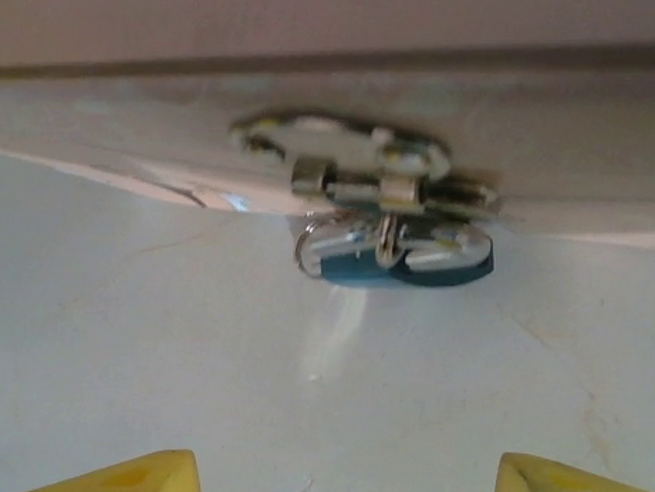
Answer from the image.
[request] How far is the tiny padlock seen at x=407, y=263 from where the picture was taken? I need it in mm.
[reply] 112
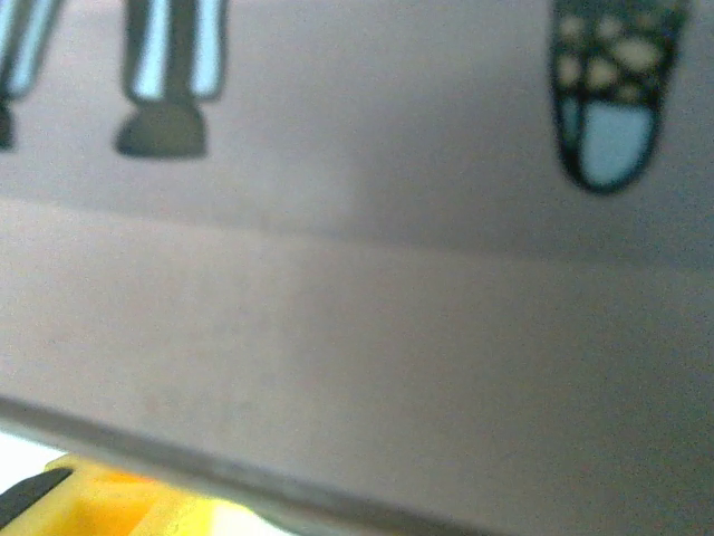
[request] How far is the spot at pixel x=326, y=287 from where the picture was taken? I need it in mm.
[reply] 117
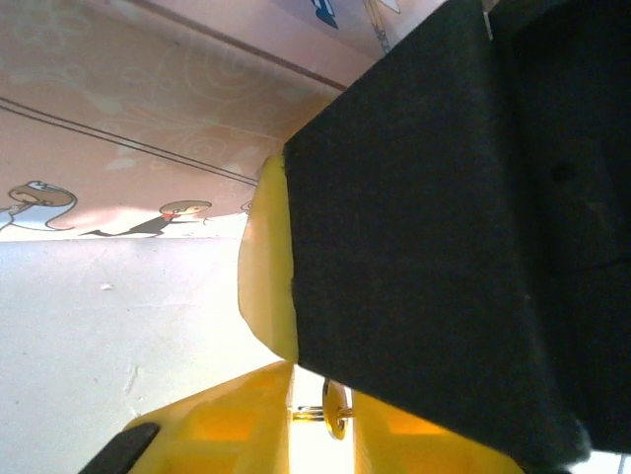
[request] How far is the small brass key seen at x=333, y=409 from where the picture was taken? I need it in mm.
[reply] 87
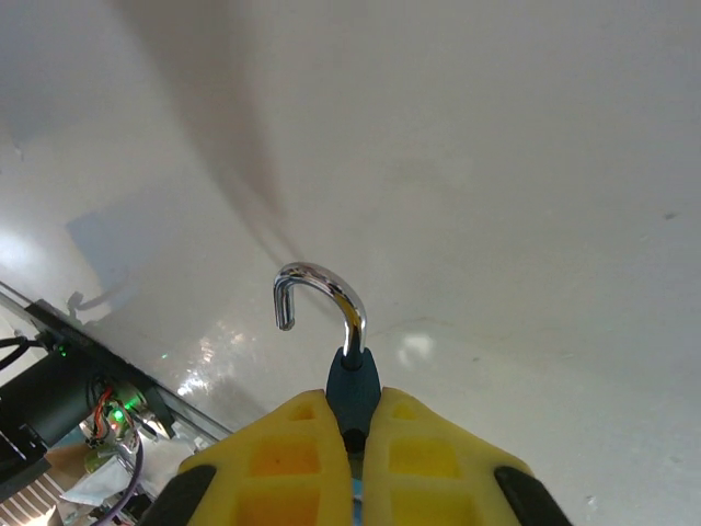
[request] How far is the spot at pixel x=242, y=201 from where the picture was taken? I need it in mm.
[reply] 122
